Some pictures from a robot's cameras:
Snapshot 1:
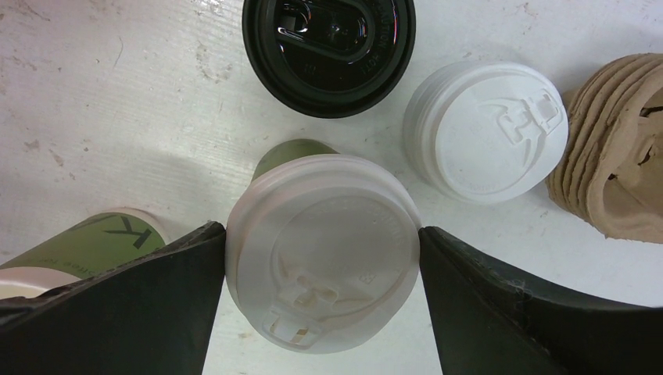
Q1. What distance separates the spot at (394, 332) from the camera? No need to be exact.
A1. Approx. 31 centimeters.

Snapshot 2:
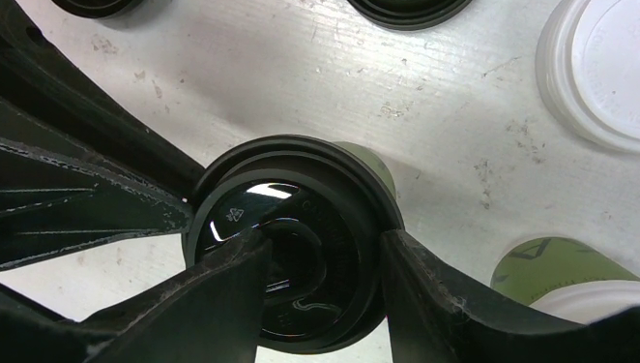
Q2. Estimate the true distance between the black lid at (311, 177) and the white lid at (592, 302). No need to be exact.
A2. Approx. 10 centimeters.

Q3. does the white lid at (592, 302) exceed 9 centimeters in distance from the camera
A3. Yes.

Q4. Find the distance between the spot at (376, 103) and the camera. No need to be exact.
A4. Approx. 25 centimeters.

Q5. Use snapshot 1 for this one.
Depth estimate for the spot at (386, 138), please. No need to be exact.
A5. Approx. 25 centimeters.

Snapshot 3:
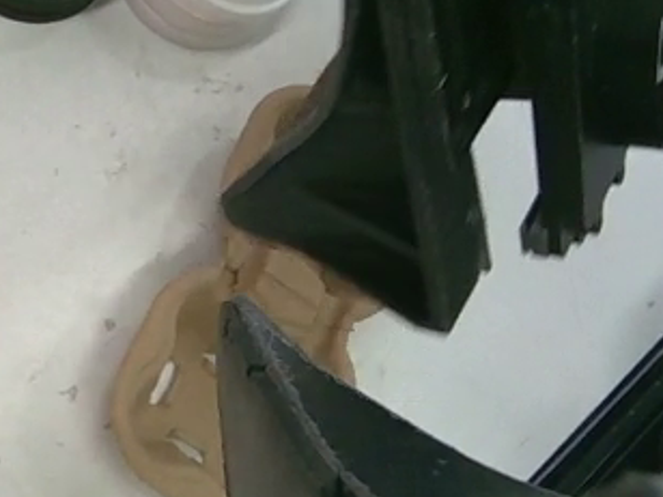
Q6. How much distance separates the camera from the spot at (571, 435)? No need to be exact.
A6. Approx. 55 centimeters.

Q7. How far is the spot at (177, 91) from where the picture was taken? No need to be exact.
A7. Approx. 48 centimeters.

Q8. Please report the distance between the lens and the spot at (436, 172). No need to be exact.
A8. Approx. 21 centimeters.

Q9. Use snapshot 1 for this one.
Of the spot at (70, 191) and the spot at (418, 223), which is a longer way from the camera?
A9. The spot at (70, 191).

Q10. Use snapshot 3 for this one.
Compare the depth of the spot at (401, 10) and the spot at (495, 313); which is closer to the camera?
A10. The spot at (401, 10).

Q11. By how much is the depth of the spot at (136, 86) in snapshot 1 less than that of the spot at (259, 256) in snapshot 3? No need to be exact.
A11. 21 centimeters.

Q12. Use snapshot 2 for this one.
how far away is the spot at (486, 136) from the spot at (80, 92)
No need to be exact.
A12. Approx. 20 centimeters.

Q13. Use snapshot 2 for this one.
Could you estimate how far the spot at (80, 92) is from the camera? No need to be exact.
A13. Approx. 15 centimeters.

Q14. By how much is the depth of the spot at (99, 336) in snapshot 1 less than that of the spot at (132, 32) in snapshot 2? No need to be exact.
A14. 22 centimeters.

